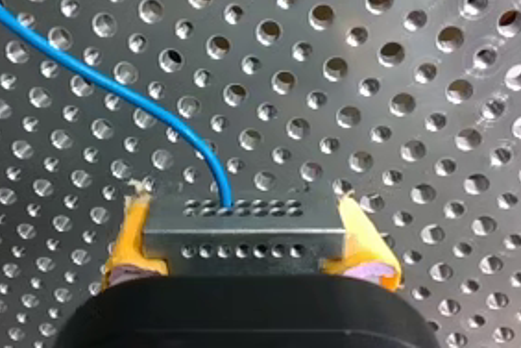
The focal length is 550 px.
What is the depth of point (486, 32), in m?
0.193
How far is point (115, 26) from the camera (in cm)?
21.7
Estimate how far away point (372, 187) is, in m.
0.227
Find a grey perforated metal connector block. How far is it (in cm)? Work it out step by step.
Location: (272, 236)
Edge pixels: (145, 234), (344, 234)
Size in pixels = 344 - 145 = 199 px
Physical size ~ 3.9 cm
Distance = focal length * physical size / size in pixels = 550 * 3.9 / 199 = 10.8 cm
